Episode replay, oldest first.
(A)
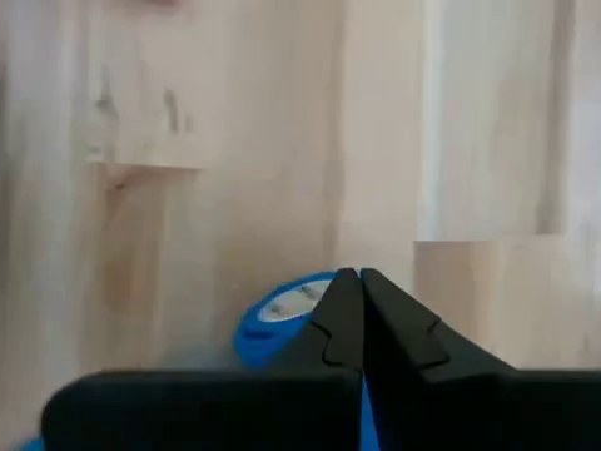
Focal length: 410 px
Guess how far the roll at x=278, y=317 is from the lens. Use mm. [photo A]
around 158 millimetres
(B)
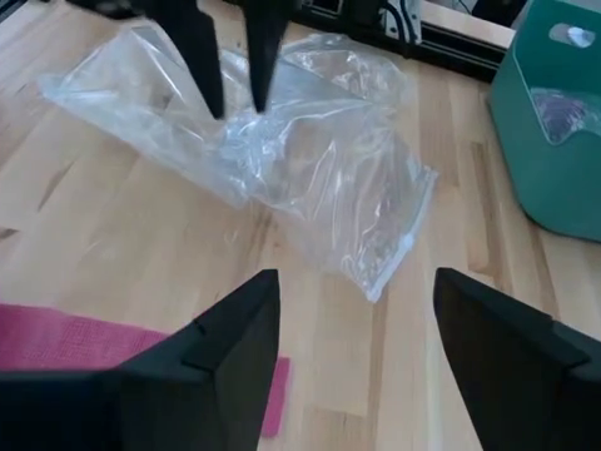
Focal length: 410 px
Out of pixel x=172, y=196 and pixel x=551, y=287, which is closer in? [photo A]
pixel x=172, y=196
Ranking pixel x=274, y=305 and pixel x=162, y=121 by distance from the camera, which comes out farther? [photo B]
pixel x=162, y=121
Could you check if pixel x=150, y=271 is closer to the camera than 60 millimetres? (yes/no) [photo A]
no
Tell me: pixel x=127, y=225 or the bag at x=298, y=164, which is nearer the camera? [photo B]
pixel x=127, y=225
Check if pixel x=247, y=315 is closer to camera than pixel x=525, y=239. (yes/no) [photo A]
yes
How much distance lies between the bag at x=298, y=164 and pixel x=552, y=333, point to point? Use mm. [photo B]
around 336 millimetres
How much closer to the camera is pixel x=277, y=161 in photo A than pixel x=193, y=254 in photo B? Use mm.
152 millimetres
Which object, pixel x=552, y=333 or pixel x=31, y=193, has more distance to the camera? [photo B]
pixel x=31, y=193
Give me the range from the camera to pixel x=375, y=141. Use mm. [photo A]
around 176 millimetres
